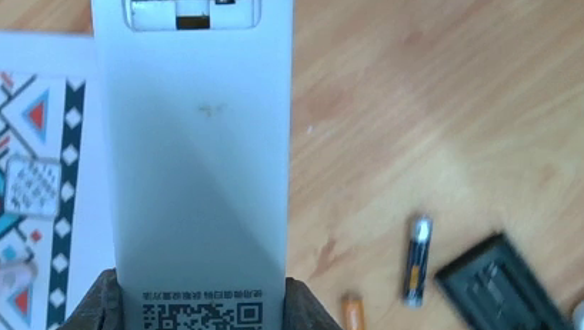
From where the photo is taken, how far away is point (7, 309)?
297 millimetres

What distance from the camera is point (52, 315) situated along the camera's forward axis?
11.73 inches

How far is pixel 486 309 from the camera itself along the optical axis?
30.0 centimetres

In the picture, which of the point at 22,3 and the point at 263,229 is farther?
the point at 22,3

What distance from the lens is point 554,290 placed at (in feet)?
1.015

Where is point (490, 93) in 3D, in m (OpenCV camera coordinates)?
(0.091, -0.032, 0.303)

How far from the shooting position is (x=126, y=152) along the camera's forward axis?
0.113m

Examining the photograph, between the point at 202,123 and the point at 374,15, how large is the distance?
203 mm

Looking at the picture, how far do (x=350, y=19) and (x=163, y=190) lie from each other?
0.203 m

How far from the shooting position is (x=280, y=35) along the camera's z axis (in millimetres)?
111

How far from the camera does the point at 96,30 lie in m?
0.106

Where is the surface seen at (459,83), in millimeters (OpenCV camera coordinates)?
(76, -37, 303)

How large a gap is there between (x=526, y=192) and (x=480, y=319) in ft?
0.209

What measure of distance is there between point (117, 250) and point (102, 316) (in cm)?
1.6

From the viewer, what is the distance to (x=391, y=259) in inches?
12.03

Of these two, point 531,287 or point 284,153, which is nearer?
point 284,153

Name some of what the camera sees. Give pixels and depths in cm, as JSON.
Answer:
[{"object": "table", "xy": [529, 37], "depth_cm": 30.3}, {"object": "white remote", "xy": [199, 182], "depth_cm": 11.6}]
